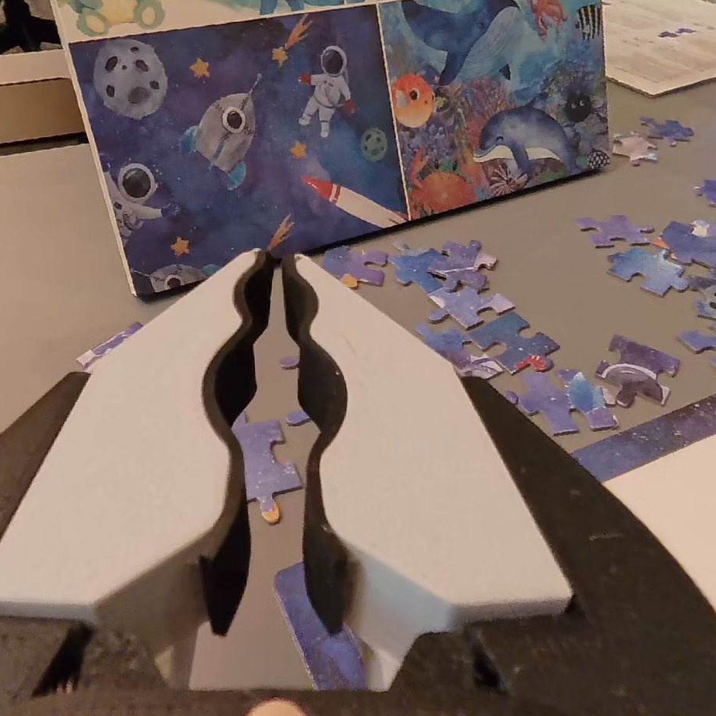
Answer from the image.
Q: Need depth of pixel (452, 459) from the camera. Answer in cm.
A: 8.4
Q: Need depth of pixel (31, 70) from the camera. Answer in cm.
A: 45.2
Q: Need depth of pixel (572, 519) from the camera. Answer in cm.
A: 7.8
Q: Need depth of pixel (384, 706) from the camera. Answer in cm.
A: 5.5
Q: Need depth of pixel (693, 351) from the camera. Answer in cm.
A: 29.3
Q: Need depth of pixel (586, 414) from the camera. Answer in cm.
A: 25.9
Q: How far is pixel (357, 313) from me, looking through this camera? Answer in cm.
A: 11.0
